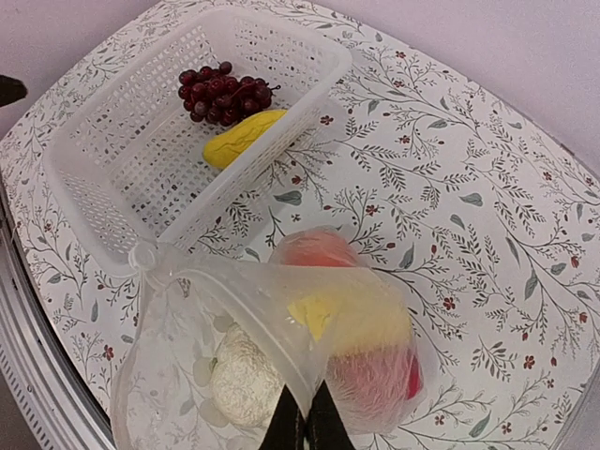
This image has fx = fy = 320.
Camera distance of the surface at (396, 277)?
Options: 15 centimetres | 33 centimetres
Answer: 33 centimetres
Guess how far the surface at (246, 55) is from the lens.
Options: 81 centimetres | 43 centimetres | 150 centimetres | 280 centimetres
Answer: 43 centimetres
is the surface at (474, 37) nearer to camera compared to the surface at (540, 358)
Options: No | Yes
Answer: No
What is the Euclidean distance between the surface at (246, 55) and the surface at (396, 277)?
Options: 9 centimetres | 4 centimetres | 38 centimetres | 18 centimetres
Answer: 38 centimetres
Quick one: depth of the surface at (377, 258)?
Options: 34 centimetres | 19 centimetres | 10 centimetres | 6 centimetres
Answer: 34 centimetres
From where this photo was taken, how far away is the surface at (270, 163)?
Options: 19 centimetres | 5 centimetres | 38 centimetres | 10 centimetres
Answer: 38 centimetres
